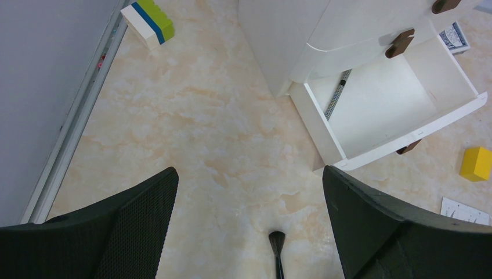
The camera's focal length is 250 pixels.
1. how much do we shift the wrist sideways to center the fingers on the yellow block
Right by 36.1 cm
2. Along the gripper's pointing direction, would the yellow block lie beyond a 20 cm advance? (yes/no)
No
